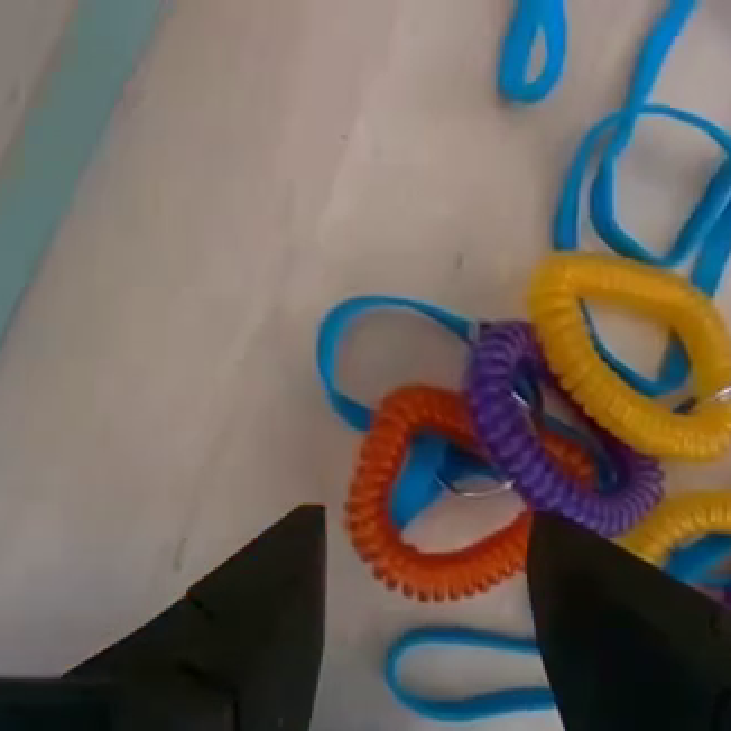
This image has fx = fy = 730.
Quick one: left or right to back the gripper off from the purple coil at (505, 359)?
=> left
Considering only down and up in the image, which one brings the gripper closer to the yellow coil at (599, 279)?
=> up
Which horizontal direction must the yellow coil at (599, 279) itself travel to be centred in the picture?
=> left
